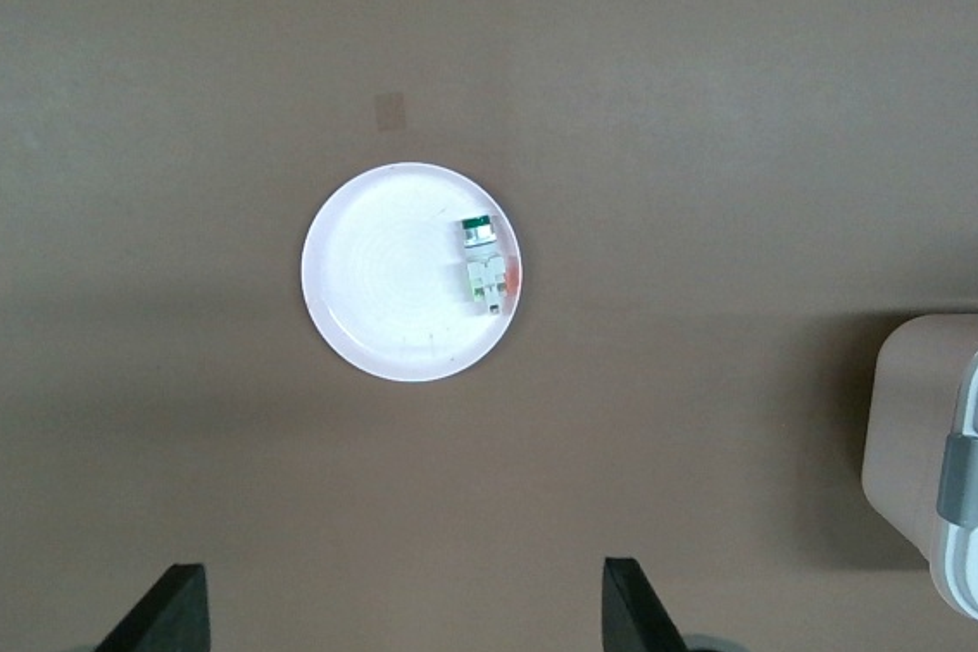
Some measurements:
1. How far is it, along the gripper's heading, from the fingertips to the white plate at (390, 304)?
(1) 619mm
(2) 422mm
2
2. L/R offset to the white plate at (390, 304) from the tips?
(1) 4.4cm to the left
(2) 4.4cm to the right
1
